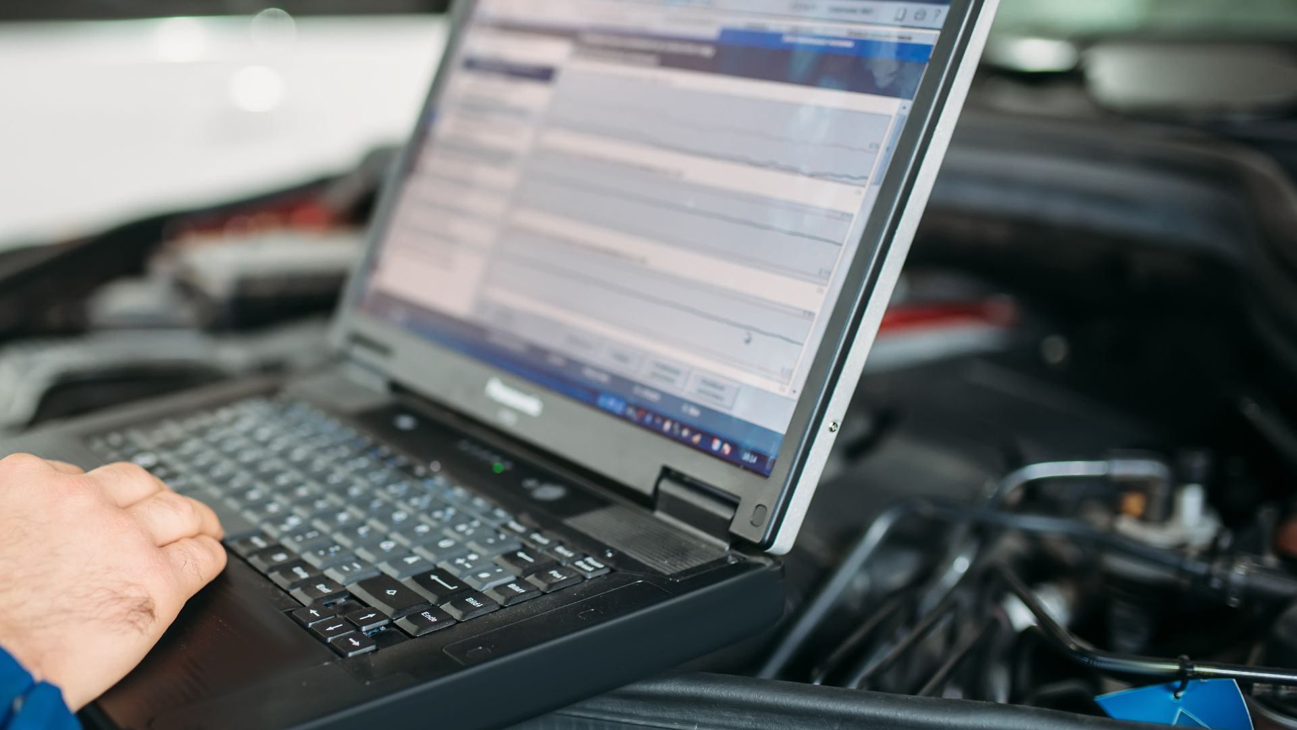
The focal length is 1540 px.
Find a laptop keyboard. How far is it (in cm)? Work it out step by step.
Position in the image: (350, 522)
Edge pixels: (97, 436), (596, 577)
Size in the image = sqrt((596 - 97)^2 + (577 - 436)^2) = 519 px
Physical size: about 24.7 cm
Distance = focal length * physical size / size in the image = 1540 * 24.7 / 519 = 73.3 cm
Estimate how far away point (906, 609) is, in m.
0.794
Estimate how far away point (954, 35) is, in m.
0.698
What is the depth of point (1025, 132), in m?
1.036
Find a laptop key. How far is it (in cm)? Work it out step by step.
Position in the image: (389, 595)
Edge pixels: (350, 586), (425, 605)
Size in the image = sqrt((425 - 350)^2 + (605 - 586)^2) = 77 px
Physical size: about 3.4 cm
Distance = focal length * physical size / size in the image = 1540 * 3.4 / 77 = 68.0 cm
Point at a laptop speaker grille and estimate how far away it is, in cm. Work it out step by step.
Position in the image: (645, 539)
Edge pixels: (572, 517), (721, 557)
Size in the image = sqrt((721 - 572)^2 + (557 - 517)^2) = 154 px
Physical size: about 7.3 cm
Distance = focal length * physical size / size in the image = 1540 * 7.3 / 154 = 73.0 cm
